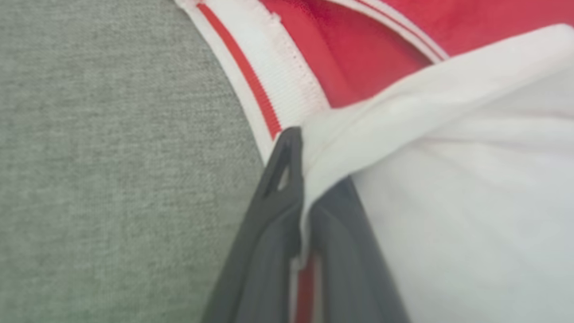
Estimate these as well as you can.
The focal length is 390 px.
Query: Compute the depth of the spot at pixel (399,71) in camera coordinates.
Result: I'd say 12 cm.
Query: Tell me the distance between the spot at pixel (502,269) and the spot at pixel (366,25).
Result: roughly 8 cm
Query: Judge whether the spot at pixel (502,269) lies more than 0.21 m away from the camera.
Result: no
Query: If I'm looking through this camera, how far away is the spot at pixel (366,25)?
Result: I'd say 13 cm.
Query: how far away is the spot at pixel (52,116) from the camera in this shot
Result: Close to 11 cm.
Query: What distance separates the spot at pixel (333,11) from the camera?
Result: That's 13 cm.
